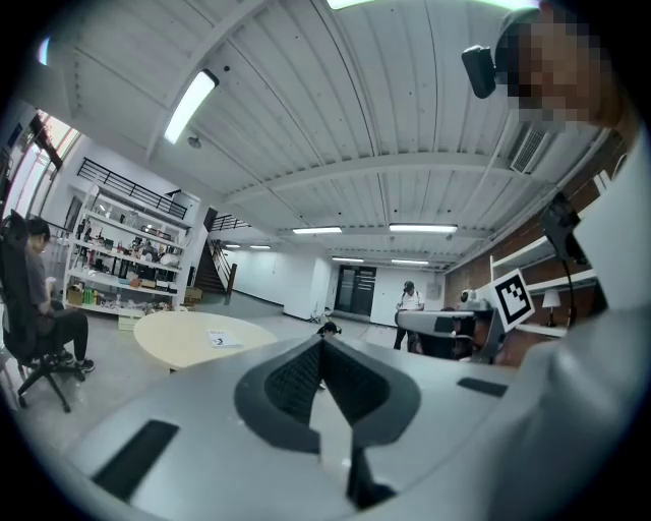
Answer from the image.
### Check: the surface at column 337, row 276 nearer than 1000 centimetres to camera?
Yes.

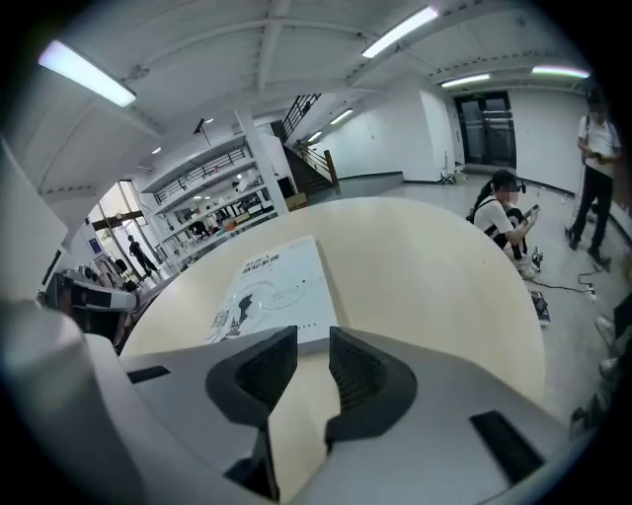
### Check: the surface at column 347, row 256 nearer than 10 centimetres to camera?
No.

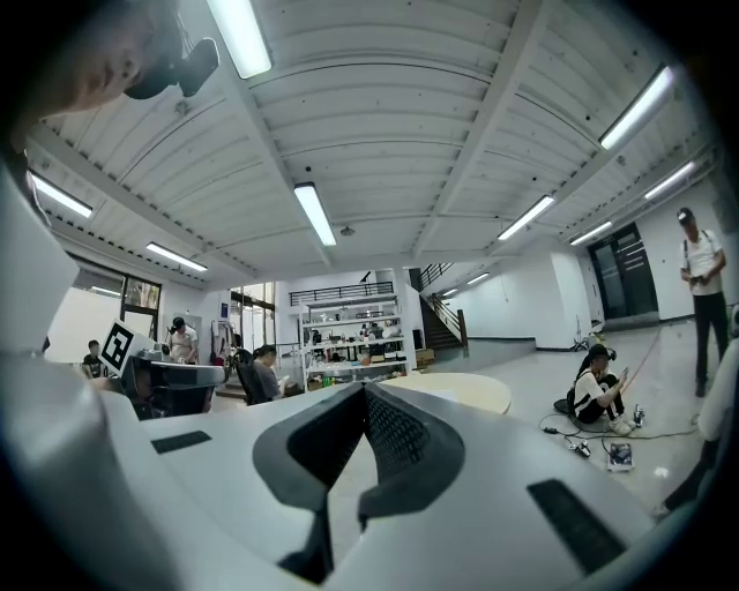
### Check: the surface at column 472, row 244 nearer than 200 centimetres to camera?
No.

